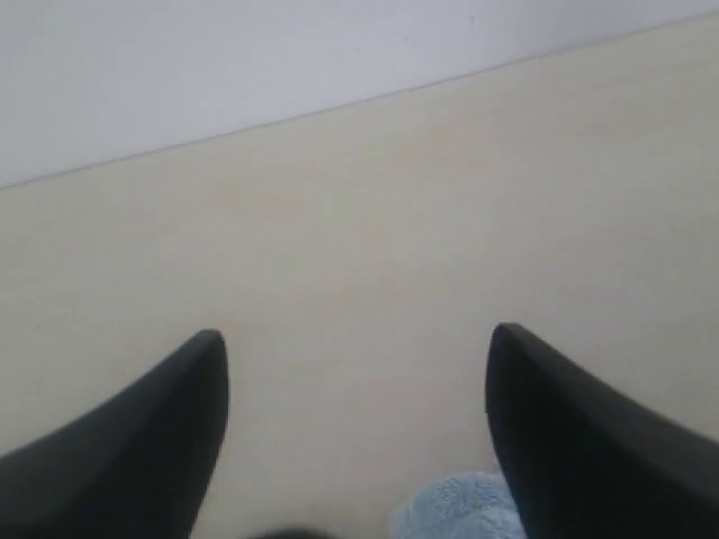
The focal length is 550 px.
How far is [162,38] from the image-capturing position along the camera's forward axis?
0.40m

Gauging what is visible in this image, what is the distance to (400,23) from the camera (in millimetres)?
422

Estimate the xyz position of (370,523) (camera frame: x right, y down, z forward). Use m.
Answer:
(0.006, 0.133, 0.265)

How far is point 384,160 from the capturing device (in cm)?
42.0

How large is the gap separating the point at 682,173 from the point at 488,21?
18.2 centimetres

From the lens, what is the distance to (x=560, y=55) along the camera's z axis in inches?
18.04

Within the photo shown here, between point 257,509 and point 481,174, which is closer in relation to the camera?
point 257,509

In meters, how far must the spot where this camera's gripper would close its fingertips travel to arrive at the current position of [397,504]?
0.17

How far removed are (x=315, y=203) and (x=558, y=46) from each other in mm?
244

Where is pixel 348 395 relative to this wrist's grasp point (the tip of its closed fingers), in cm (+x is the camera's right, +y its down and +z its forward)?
(-0.6, 5.2, 18.7)

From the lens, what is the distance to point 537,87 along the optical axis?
0.44m

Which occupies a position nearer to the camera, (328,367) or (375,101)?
(328,367)

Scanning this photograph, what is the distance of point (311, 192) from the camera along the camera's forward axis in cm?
41.3

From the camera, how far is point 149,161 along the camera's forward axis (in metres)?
0.47

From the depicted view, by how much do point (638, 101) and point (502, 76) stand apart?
0.10 meters

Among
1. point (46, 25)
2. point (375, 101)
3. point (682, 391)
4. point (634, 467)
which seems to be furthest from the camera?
point (375, 101)

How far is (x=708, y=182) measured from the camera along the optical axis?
1.152ft

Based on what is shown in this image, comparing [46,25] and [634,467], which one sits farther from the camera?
[46,25]

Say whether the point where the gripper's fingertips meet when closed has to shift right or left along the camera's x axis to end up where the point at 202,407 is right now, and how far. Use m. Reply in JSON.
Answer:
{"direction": "left", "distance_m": 0.030}

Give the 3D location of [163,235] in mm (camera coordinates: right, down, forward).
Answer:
(-145, -7, 414)

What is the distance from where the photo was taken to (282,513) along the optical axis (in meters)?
0.28

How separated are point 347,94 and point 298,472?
0.30 metres

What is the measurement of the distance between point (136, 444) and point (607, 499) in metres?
0.06

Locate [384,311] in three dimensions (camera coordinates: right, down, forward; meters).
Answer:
(0.017, 0.041, 0.337)

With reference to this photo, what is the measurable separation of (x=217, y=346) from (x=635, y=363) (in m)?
0.25

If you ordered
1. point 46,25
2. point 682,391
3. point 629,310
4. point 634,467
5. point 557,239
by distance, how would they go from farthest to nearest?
point 46,25, point 557,239, point 629,310, point 682,391, point 634,467

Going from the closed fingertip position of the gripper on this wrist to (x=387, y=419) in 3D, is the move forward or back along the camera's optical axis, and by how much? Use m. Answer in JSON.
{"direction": "forward", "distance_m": 0.175}
